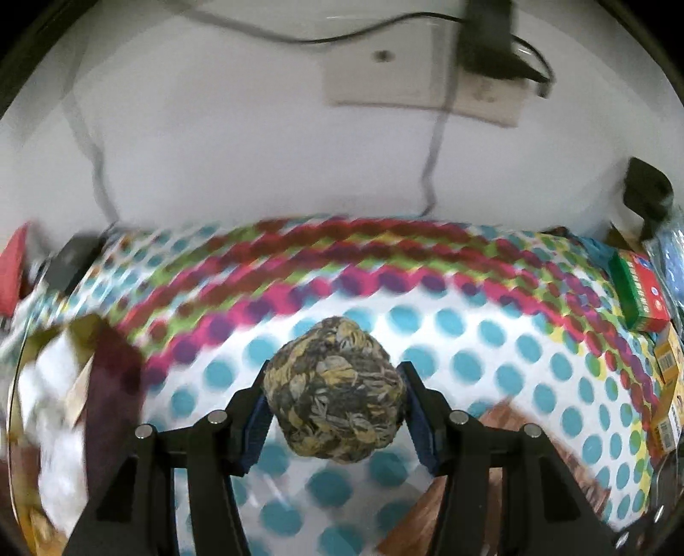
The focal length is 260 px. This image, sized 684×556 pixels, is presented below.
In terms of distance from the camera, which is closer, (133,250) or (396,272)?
(396,272)

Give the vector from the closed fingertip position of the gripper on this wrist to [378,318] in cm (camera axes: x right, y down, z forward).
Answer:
(2.9, -1.8, 5.1)

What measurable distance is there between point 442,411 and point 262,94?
23.9 cm

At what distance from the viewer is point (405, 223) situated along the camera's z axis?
247 millimetres

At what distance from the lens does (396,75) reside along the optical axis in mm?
143

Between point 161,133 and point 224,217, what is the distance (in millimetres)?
121

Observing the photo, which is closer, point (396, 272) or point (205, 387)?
point (205, 387)

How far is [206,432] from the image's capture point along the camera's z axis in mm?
61

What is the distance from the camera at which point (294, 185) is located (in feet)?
0.765

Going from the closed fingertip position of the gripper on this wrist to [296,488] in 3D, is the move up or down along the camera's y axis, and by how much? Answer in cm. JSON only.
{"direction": "down", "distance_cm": 7.2}

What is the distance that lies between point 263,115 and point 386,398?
223mm

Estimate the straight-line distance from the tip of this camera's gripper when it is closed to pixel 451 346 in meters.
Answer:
0.085

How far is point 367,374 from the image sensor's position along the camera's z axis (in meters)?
0.070

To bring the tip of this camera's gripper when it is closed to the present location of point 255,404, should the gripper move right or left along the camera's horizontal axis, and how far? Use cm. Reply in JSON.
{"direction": "left", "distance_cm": 2.7}

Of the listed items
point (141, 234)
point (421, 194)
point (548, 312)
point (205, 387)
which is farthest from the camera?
point (141, 234)

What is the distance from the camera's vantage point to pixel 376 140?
0.194 meters

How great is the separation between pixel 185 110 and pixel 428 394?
27.5 centimetres

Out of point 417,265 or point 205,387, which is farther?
point 417,265

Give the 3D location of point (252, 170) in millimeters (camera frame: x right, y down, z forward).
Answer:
(-81, -118, 219)

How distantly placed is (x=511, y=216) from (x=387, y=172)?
0.153 metres

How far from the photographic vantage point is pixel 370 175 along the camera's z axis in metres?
0.222

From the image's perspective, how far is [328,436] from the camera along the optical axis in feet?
0.216

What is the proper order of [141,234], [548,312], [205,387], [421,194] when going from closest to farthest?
[205,387], [548,312], [421,194], [141,234]

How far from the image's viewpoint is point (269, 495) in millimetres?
111

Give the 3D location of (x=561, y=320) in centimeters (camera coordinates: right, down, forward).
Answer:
(19.8, 2.2, 16.9)

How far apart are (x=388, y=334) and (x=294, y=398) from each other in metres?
0.113

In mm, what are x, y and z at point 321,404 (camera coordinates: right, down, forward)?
(-4, 30, 67)
